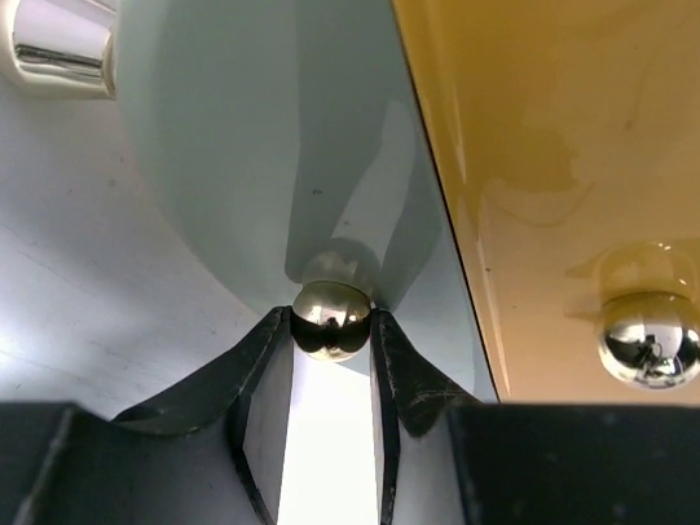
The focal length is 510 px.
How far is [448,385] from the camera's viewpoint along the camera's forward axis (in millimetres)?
88

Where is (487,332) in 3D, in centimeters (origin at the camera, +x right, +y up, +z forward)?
(3.8, -1.9, 13.9)

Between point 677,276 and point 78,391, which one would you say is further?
point 78,391

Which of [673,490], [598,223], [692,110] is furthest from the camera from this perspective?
[598,223]

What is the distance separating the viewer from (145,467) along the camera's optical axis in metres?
0.050

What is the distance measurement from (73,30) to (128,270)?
67 mm

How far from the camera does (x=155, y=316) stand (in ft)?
0.528

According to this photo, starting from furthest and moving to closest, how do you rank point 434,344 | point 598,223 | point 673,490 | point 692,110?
point 434,344 > point 598,223 > point 692,110 > point 673,490

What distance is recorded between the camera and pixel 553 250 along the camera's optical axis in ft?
0.335

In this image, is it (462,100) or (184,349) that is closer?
(462,100)

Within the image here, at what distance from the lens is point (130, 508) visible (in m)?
0.053

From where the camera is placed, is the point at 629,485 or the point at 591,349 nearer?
the point at 629,485

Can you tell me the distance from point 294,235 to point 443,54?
66mm

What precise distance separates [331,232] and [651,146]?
0.067 m

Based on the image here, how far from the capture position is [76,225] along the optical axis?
0.134 meters

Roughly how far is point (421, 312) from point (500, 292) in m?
0.028

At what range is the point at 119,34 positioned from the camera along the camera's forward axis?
0.090 metres

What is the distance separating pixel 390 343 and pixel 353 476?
241mm

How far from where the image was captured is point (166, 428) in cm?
6.3

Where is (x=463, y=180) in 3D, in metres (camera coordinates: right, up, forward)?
(0.020, 0.014, 0.090)

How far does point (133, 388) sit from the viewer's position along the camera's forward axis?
0.499 ft

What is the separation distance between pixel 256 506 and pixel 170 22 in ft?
0.302

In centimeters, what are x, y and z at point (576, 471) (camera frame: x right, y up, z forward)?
(1.4, -1.3, 3.1)
